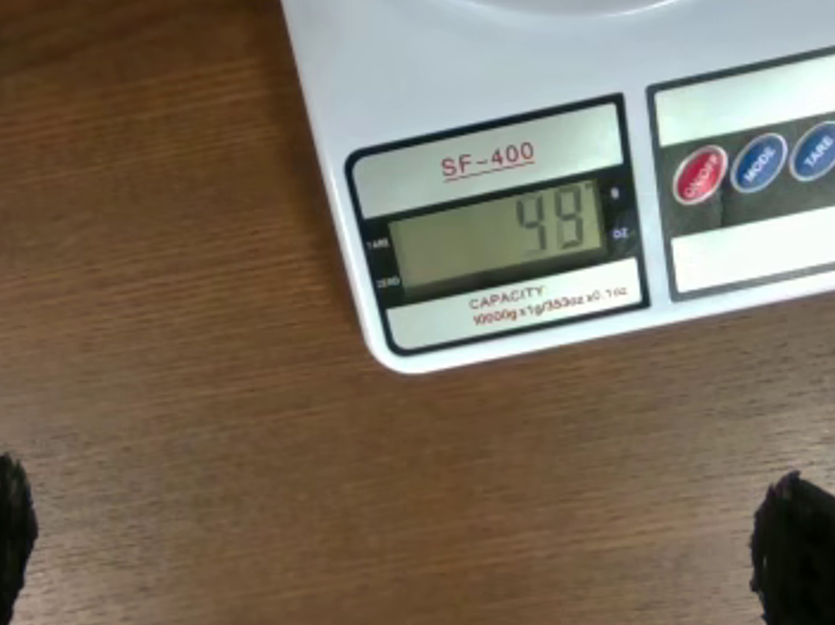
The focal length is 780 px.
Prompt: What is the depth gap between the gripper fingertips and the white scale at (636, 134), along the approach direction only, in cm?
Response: 10.8

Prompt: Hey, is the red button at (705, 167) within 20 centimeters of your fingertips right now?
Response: Yes.

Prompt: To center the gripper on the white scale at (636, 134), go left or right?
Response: right

